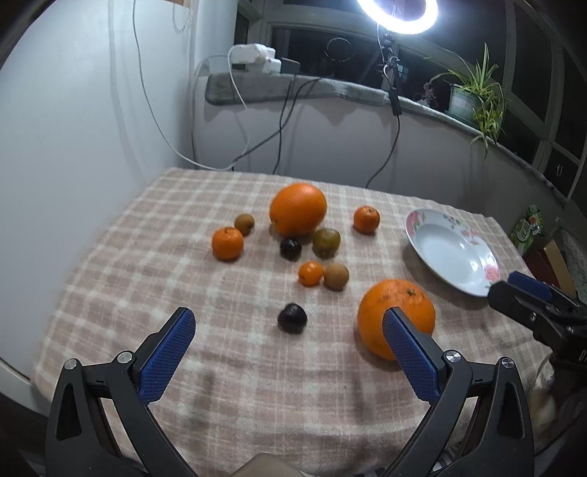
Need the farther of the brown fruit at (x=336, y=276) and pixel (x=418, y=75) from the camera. pixel (x=418, y=75)
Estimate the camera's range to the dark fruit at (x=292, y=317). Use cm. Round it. 18
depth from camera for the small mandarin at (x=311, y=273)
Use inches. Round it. 9
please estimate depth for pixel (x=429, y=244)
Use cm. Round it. 29
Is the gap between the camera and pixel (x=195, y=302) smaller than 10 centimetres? no
